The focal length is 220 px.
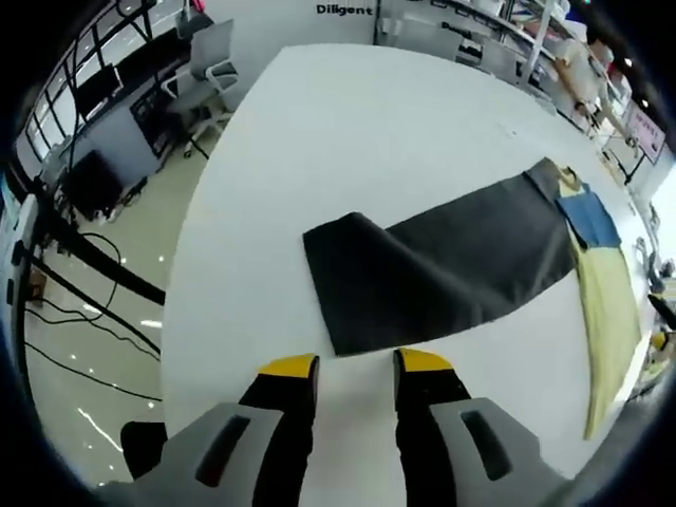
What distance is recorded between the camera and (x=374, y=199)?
0.182 metres

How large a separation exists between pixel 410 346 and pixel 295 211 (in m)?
0.131

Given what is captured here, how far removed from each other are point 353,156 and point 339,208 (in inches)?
2.68

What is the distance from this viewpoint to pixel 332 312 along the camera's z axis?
140 millimetres

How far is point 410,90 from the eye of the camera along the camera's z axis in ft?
1.018

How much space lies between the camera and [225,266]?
0.150m

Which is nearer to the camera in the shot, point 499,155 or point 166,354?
point 166,354

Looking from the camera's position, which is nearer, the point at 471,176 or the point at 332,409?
the point at 332,409

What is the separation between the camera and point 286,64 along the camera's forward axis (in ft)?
1.232

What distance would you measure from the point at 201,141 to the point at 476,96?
1837 mm

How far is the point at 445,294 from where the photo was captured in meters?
0.147

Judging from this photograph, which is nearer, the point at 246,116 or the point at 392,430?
the point at 392,430

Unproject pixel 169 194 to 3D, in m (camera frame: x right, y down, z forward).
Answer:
(-1.182, -0.398, 1.146)

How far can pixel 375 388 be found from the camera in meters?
0.118

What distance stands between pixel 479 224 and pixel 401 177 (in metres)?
0.084

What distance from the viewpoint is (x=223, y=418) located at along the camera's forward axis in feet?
0.162

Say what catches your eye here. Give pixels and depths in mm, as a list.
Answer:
- long dark grey sleeve (433, 264): 157 mm
- white table (317, 137): 220 mm

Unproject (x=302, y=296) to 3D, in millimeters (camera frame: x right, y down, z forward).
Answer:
(-27, 28, 143)
